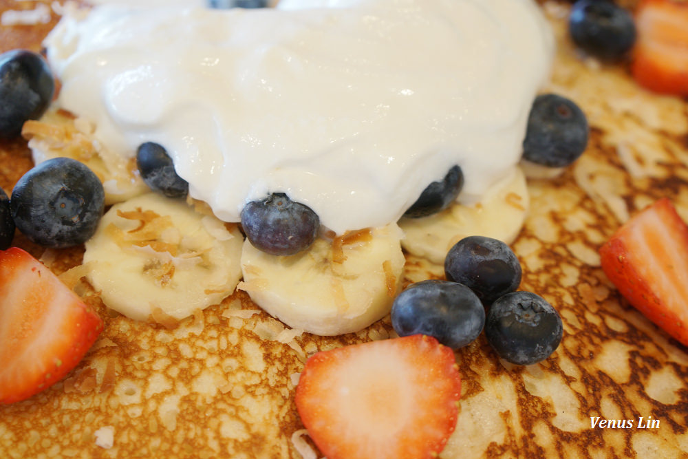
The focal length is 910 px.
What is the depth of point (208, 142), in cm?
16.0
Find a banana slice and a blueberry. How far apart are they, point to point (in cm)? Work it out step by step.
Banana slice: at (328, 281), depth ≈ 15.8 cm
Blueberry: at (58, 203), depth ≈ 15.4 cm
Gap across the image ≈ 4.8 cm
Depth gap = 15.8 - 15.4 = 0.4 cm
Distance = √(gap across the image² + depth gap²) = √(4.8² + 0.4²) = 4.8 cm
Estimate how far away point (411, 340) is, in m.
0.146
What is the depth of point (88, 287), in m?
0.159
